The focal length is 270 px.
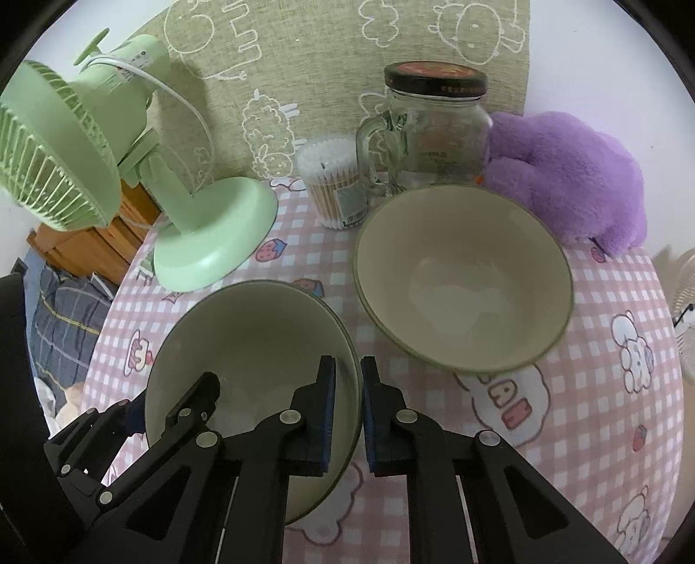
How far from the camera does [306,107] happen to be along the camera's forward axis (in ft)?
0.766

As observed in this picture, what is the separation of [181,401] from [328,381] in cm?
8.5

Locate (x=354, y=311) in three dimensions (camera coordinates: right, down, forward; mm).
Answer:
(7, 11, 202)

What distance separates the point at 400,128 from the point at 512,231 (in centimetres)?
10.3

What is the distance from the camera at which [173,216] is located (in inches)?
9.48

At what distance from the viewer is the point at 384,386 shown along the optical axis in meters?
0.094

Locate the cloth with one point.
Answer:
(608,390)

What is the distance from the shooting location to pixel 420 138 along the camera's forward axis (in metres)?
0.155

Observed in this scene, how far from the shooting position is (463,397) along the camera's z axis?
0.156 metres

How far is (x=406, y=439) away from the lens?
7.0 cm

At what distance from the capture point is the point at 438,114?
136 millimetres

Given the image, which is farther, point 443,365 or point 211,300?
point 211,300

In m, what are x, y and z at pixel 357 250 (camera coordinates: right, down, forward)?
(0.007, -0.025, 0.142)

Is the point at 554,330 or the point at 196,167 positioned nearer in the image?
the point at 554,330

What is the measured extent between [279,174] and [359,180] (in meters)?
0.163

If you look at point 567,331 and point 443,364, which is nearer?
point 443,364

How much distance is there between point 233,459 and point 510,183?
0.263 metres

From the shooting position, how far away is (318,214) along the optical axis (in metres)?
0.247
